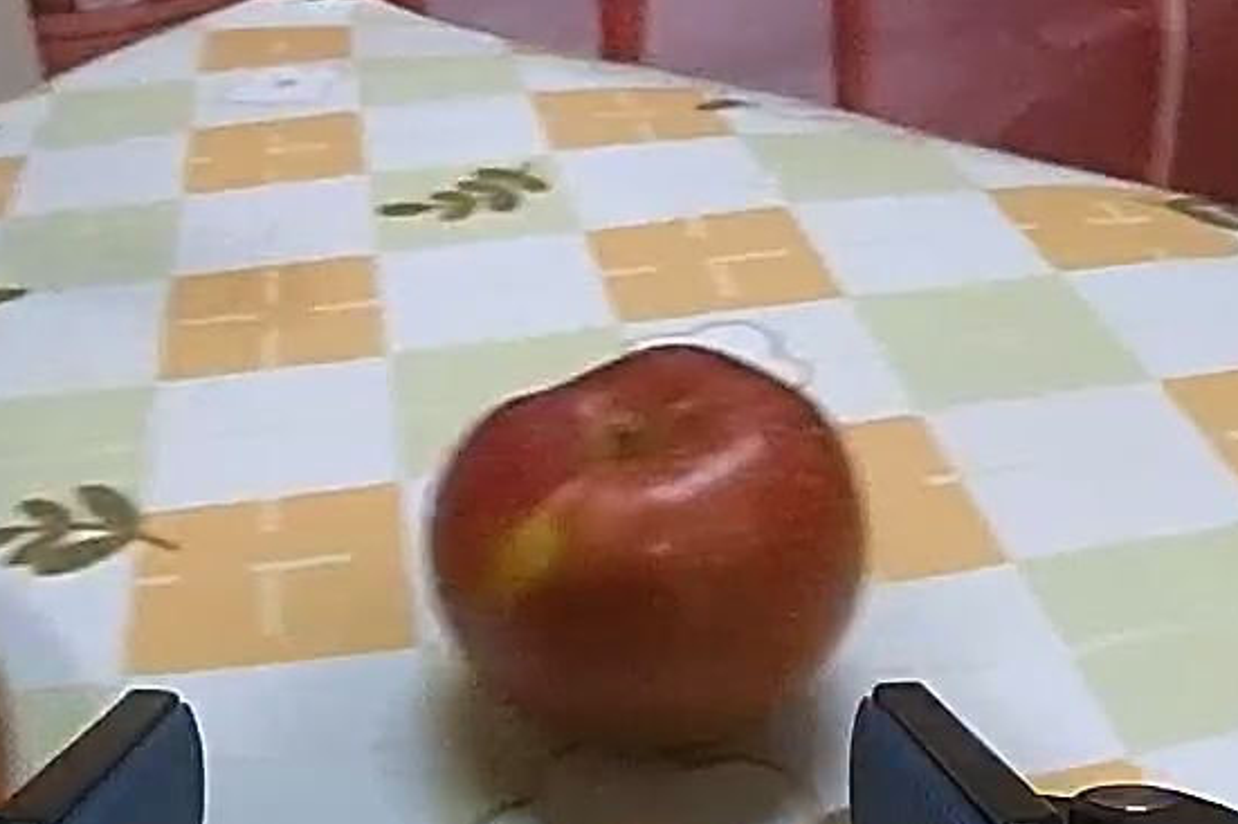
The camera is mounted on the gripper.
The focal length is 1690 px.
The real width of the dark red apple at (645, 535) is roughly 6 cm.
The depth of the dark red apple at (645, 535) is 24 cm.
